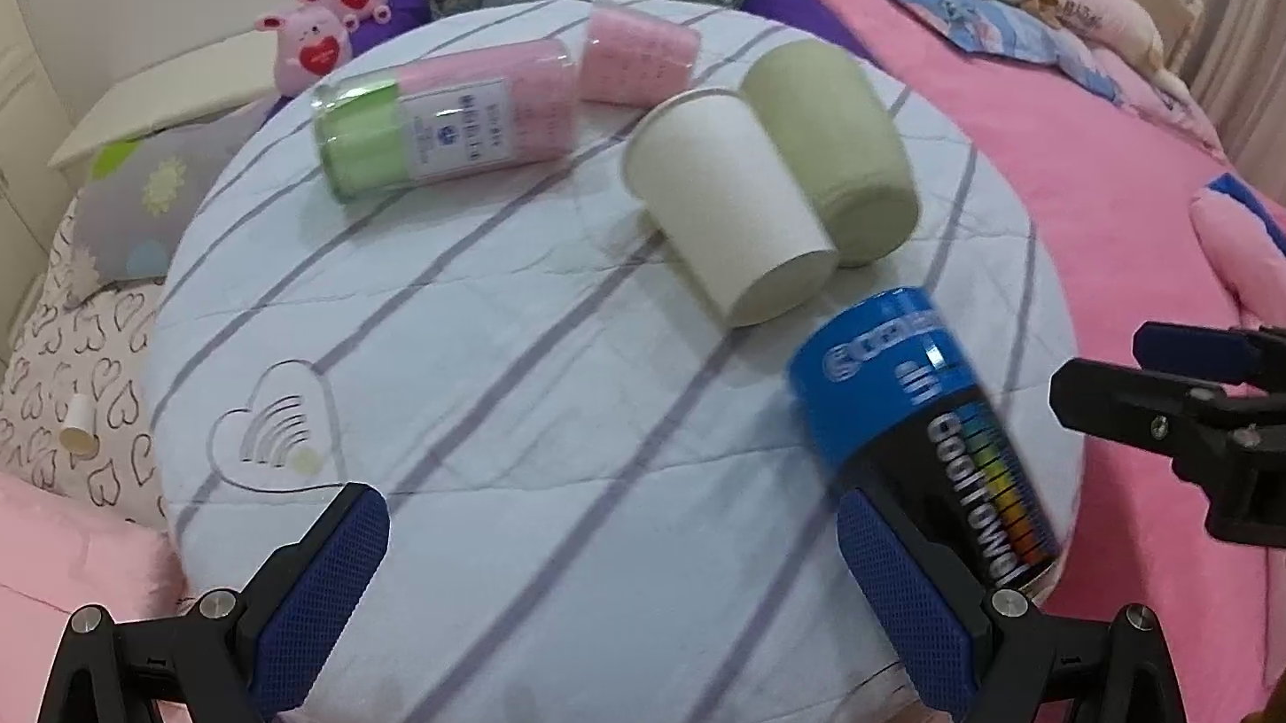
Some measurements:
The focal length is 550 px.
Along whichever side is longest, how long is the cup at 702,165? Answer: 10.2 cm.
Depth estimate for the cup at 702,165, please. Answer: 21.0 cm.
